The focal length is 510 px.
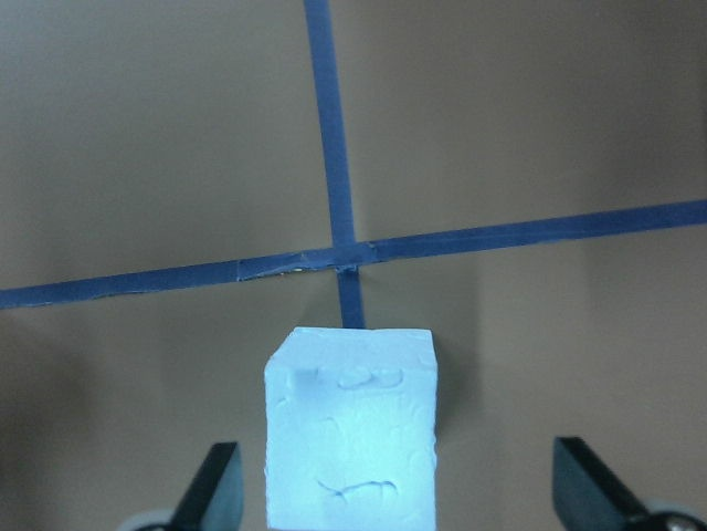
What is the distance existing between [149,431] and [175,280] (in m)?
0.076

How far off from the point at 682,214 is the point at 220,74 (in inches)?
7.88

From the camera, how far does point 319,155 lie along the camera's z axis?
22.0cm

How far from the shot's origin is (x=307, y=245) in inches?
8.89

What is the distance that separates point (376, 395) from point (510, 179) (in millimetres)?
106

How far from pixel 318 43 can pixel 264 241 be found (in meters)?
0.087

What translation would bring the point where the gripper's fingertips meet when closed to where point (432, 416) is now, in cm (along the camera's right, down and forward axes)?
(1.3, -0.8, 0.9)

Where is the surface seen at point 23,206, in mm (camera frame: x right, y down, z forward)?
(-155, -28, 239)

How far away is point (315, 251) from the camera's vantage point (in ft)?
0.741

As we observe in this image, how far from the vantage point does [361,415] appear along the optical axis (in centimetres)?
17.1

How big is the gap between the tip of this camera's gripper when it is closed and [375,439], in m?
0.013

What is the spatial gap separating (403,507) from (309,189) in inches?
5.11

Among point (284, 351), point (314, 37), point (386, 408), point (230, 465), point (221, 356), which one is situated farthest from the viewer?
point (221, 356)

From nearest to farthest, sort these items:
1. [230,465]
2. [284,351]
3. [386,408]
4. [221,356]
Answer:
[230,465] < [386,408] < [284,351] < [221,356]

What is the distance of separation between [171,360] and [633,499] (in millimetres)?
196

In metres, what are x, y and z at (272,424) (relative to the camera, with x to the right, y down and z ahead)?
(-0.029, 0.054, 0.176)

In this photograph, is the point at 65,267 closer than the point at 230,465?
No

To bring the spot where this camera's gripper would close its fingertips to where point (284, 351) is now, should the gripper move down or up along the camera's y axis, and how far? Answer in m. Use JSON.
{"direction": "up", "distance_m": 0.026}

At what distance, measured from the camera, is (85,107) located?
23.0 centimetres

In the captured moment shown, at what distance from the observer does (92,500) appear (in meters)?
0.255

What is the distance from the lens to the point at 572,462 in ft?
0.429

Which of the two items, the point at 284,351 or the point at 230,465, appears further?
the point at 284,351

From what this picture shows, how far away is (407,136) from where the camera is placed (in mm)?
215

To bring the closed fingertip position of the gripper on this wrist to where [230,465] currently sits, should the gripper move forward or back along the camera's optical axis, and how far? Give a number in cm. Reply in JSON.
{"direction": "back", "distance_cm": 2.6}

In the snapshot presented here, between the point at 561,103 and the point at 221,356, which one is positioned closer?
the point at 561,103

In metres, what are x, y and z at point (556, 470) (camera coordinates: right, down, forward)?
(0.056, 0.057, 0.143)

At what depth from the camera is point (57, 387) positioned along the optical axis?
0.249 m
